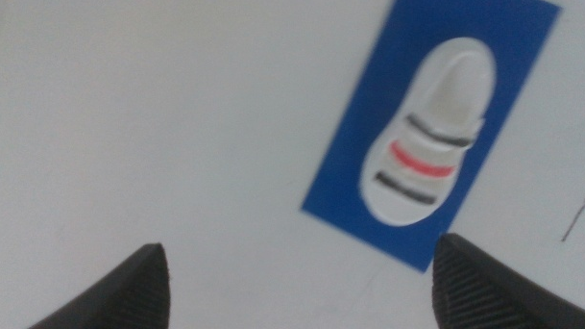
Prompt: Is it more than 70 cm from the camera to the spot at (x=369, y=314)? Return a boolean.
Response: False

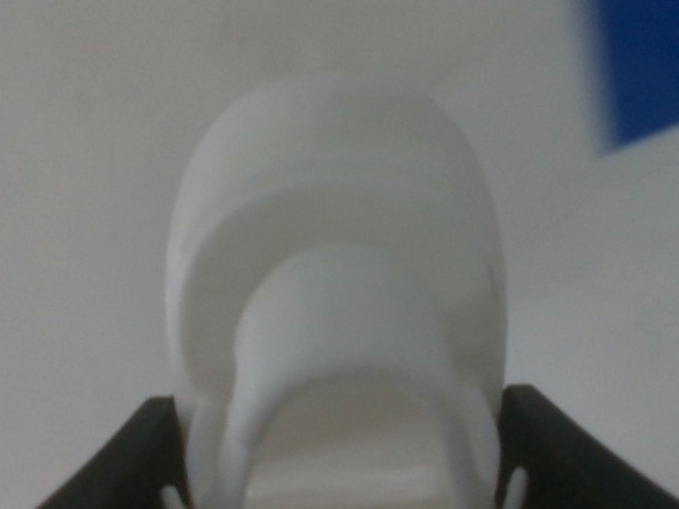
Prompt: Is it more than 22 cm from the camera to the spot at (x=18, y=258)? Return a boolean.
Response: False

